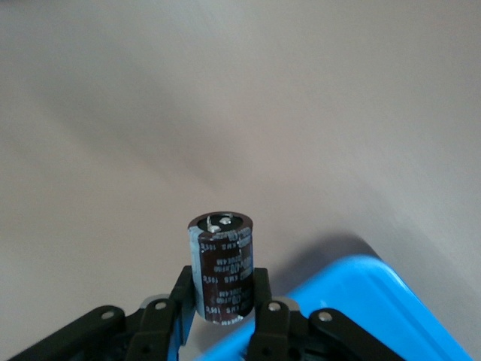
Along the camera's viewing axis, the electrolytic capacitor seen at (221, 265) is 12.7 centimeters out.
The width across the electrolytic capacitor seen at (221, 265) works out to 2.8 centimeters.
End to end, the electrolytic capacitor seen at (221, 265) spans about 5.2 centimeters.
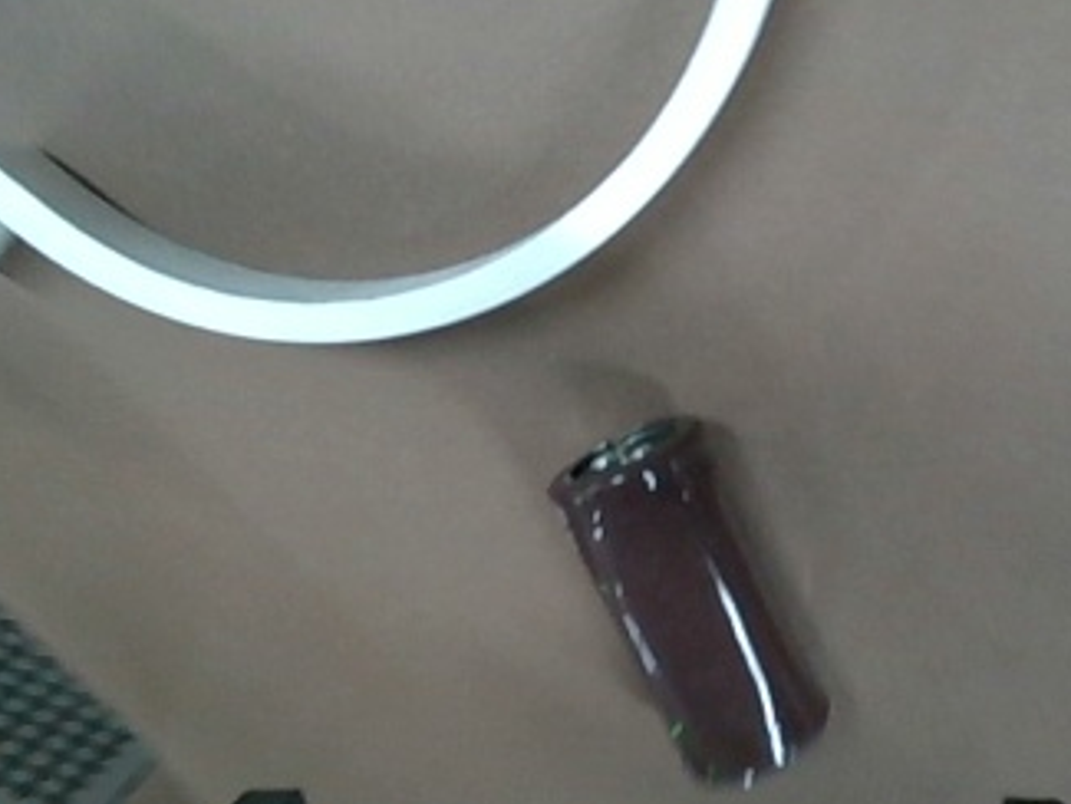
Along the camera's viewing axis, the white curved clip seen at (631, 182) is 21.2 centimeters out.
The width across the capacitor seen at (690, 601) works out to 2.7 centimeters.
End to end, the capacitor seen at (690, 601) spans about 6.8 centimeters.
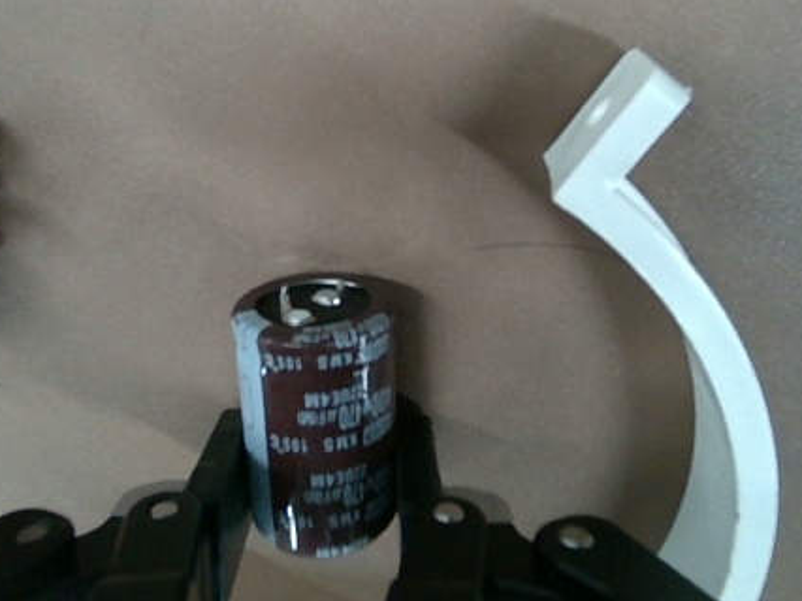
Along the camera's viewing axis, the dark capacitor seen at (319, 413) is 13.0 centimeters out.
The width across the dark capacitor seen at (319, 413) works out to 2.9 centimeters.
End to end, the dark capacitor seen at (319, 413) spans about 5.2 centimeters.
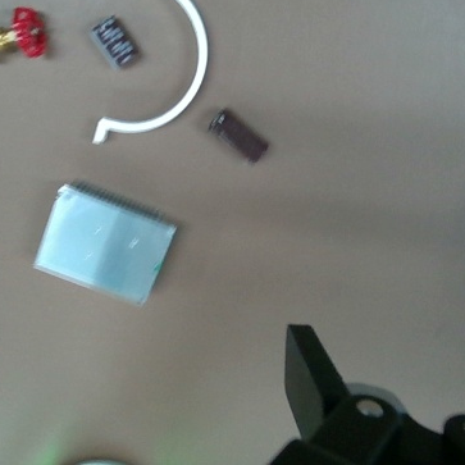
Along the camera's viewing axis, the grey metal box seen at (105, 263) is 54.7 centimeters out.
